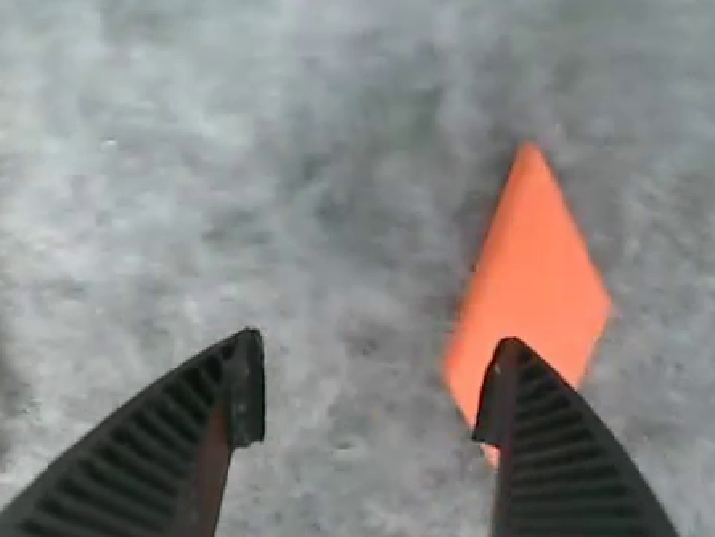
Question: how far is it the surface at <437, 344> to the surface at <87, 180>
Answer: Straight line: 0.077 meters.

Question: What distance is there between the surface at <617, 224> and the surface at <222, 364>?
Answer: I get 0.083 meters.

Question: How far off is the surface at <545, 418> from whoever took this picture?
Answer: Estimated at 0.106 meters.

